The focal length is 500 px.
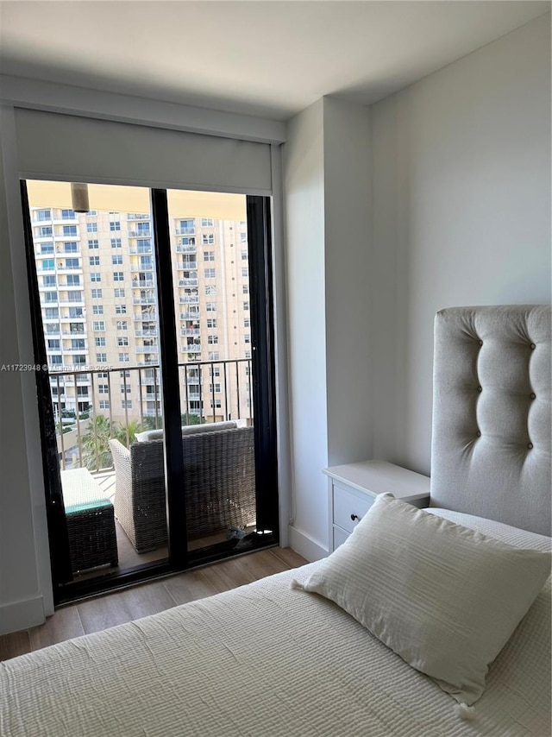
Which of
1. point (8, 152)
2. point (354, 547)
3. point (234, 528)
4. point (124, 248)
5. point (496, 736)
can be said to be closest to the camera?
point (496, 736)

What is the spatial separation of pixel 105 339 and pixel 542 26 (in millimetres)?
2273

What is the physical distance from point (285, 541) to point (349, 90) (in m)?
2.51

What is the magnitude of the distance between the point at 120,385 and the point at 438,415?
5.31 ft

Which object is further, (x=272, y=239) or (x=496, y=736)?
(x=272, y=239)

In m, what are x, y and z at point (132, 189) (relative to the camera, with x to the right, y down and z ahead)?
(-0.74, -0.92, 2.54)

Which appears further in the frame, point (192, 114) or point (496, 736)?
point (192, 114)

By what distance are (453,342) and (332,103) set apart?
138cm

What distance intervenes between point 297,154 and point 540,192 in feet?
4.35

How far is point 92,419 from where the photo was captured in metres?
2.62

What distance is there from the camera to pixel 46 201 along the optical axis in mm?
2369

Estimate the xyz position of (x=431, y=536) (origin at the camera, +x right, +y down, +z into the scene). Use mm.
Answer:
(459, 494, 1461)

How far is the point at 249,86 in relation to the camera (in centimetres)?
227

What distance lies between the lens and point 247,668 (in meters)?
1.25

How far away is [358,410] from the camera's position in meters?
2.70

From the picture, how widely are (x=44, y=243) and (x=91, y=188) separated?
365mm

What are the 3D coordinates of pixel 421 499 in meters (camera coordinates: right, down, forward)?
(0.62, 0.56, 2.12)

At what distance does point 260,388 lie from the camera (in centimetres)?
299

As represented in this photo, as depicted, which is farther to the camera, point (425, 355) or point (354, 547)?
point (425, 355)

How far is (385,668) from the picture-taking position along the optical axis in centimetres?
126

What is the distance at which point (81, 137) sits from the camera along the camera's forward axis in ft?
7.62

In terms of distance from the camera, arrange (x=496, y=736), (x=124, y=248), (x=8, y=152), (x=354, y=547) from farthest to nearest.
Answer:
(x=124, y=248)
(x=8, y=152)
(x=354, y=547)
(x=496, y=736)

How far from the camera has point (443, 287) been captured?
2.28 m
